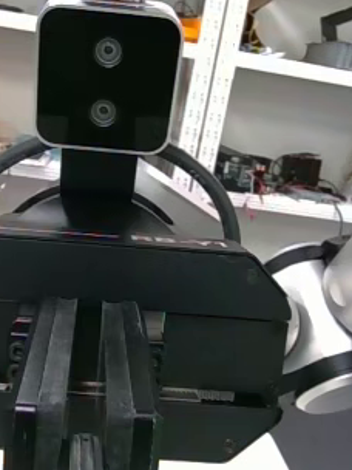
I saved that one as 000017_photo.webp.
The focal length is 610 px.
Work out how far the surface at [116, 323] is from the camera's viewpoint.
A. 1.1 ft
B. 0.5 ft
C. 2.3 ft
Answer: B
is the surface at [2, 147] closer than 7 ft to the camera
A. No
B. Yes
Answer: A
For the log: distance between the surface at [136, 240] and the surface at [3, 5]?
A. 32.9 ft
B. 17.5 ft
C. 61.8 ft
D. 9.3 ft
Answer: D
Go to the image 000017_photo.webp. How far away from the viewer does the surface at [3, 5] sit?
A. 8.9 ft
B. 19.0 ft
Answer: A
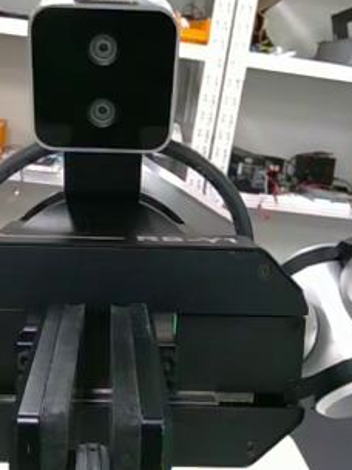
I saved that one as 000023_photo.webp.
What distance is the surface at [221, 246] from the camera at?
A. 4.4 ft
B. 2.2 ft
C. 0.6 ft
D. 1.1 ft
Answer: C
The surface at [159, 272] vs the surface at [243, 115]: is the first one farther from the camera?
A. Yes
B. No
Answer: B
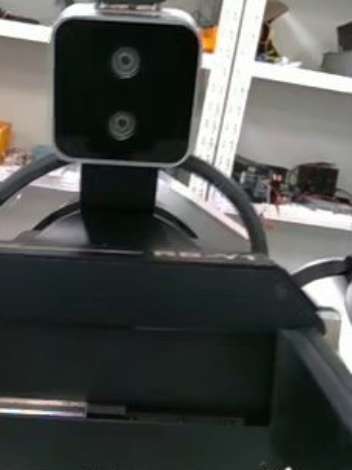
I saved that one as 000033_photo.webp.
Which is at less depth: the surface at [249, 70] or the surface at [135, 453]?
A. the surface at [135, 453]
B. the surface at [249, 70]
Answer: A
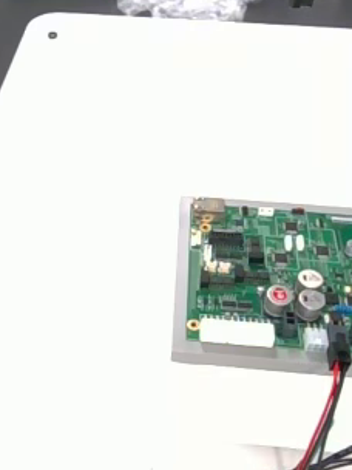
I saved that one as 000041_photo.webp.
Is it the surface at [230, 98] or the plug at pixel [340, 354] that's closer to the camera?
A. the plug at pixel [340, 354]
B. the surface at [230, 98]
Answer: A
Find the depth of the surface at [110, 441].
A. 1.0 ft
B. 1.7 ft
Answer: B
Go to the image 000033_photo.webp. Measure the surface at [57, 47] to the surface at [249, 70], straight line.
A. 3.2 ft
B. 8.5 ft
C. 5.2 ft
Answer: B
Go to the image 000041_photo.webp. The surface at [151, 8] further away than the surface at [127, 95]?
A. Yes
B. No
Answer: A
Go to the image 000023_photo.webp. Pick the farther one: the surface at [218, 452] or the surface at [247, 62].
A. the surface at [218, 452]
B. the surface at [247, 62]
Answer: B
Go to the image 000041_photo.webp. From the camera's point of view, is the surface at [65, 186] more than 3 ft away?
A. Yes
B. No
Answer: B
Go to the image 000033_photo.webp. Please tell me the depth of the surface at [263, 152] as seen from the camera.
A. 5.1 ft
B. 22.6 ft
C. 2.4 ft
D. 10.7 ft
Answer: D
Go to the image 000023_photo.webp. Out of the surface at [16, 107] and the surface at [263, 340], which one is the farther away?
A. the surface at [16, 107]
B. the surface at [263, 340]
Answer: A
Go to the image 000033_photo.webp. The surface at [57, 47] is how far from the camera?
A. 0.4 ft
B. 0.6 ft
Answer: B
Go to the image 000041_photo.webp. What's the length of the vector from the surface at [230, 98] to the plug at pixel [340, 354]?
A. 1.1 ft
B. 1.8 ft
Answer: B
